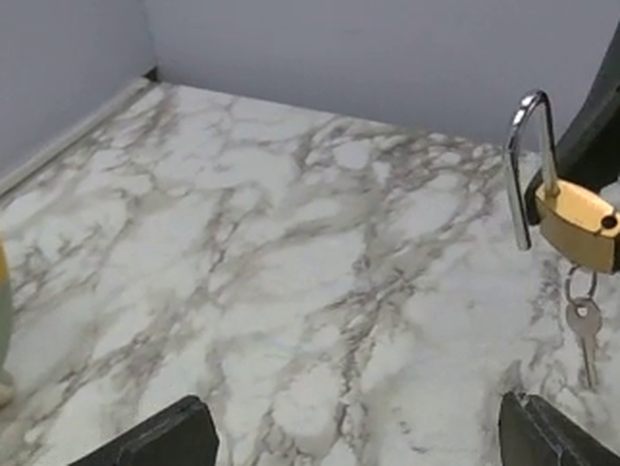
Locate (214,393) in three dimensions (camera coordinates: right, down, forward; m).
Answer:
(-0.066, 0.112, 0.527)

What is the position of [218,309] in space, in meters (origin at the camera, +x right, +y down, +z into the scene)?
(-0.071, 0.060, 0.599)

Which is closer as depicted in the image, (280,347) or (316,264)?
(280,347)

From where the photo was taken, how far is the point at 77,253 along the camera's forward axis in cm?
67.0

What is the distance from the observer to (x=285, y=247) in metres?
0.657

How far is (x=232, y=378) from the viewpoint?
538 millimetres

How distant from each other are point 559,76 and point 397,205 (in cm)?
22.0

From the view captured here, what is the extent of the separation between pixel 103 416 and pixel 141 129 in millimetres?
396

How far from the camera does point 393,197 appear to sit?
0.709 m

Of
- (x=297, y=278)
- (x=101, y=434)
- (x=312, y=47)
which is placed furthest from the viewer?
(x=312, y=47)

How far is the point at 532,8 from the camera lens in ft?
2.392

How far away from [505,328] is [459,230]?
0.424ft

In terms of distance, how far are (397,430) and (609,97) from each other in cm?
29.9

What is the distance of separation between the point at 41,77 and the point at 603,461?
2.633ft

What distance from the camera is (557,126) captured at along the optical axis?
78.0 centimetres

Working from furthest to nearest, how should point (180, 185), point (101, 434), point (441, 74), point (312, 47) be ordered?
1. point (312, 47)
2. point (441, 74)
3. point (180, 185)
4. point (101, 434)

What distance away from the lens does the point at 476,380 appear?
1.703 ft

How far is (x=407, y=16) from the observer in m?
0.795

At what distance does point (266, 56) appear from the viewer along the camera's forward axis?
903mm

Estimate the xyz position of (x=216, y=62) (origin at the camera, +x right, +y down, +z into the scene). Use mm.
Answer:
(-108, -200, 940)

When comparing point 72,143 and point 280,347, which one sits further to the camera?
point 72,143

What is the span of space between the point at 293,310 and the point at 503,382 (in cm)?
17.2
